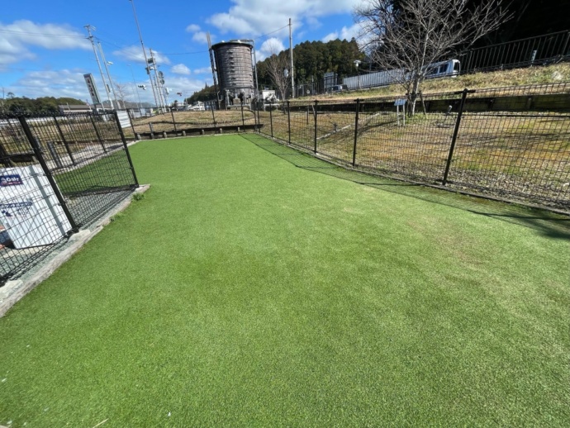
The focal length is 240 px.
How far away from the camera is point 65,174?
6305mm

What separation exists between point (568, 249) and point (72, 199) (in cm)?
742

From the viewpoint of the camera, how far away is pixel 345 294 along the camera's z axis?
2150mm

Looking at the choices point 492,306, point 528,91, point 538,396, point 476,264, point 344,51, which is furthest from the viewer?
point 344,51

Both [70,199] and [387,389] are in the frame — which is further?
[70,199]

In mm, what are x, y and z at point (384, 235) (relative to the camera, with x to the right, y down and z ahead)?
(1271, 269, 3066)

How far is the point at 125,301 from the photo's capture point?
2172mm

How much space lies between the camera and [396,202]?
3.97 m

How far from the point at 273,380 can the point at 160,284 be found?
4.86ft

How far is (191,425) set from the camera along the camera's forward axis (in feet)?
4.30

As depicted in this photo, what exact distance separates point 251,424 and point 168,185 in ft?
16.9

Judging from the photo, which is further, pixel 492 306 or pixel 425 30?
pixel 425 30

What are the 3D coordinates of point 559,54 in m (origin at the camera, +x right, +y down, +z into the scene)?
(14.41, -8.39, 12.60)

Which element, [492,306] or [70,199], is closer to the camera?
[492,306]

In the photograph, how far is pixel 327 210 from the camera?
382 centimetres

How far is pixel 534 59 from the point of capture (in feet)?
41.4

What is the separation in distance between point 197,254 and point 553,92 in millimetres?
11755

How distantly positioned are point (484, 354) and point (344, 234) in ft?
5.78

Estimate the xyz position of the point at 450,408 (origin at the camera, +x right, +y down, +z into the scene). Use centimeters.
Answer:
(92, 108, 133)

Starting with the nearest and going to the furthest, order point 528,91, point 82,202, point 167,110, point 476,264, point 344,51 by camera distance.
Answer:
1. point 476,264
2. point 82,202
3. point 528,91
4. point 167,110
5. point 344,51

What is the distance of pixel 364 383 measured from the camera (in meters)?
1.46

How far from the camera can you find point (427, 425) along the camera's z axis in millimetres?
1267

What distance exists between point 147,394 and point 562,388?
2437 millimetres
